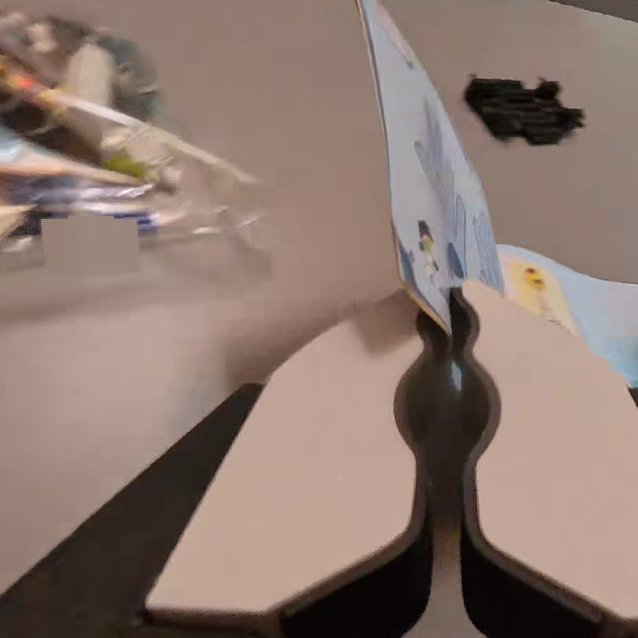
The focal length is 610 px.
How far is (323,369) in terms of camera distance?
100 mm

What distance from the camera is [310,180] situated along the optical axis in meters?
0.252

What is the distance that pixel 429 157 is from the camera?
131 mm

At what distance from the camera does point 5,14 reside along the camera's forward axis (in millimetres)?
239

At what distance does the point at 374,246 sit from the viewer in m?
0.242

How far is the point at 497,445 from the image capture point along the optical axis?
0.264ft

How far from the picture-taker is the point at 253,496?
0.259 feet

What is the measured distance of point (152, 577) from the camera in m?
0.071
